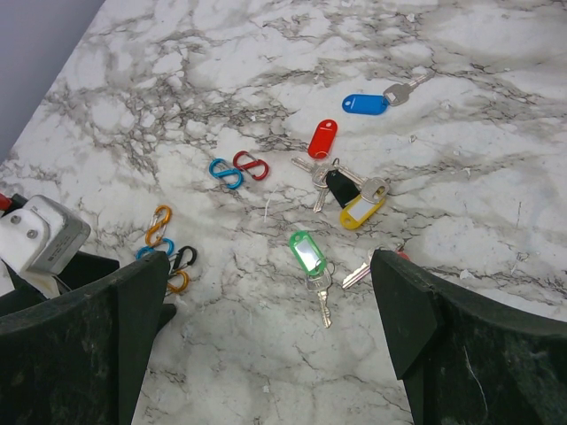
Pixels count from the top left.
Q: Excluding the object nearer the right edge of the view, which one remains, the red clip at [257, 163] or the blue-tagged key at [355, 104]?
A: the red clip
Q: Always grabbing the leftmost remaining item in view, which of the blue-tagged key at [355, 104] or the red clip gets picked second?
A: the blue-tagged key
